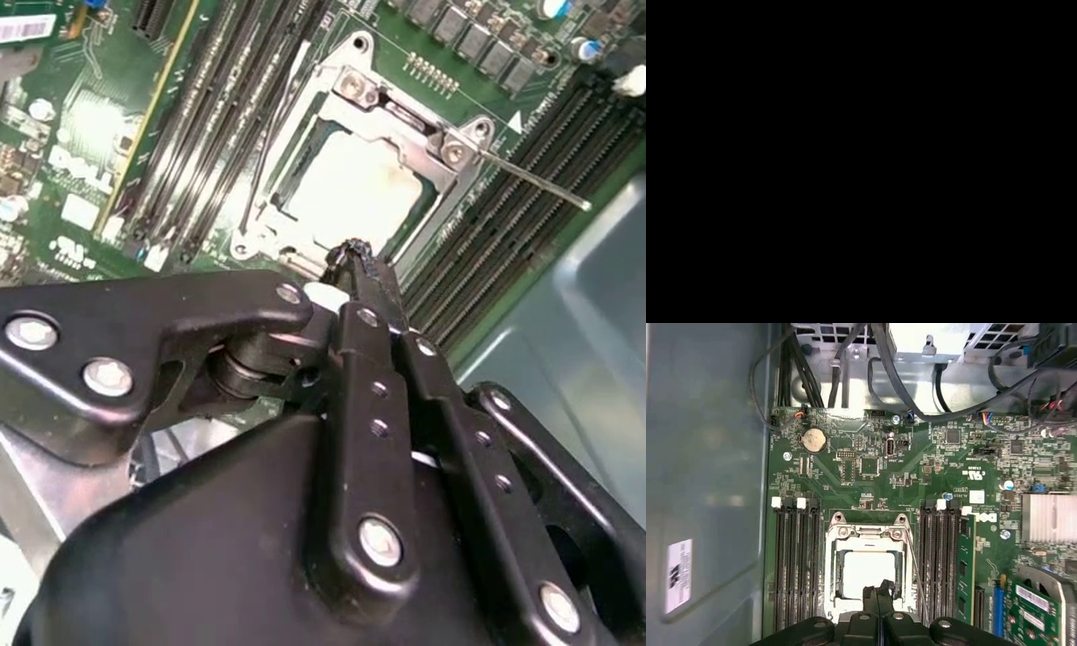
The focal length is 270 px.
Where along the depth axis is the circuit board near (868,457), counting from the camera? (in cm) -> 23.8 centimeters
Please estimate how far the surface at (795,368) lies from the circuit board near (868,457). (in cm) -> 11.2 centimeters
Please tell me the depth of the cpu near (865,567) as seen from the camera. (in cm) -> 22.7 centimeters
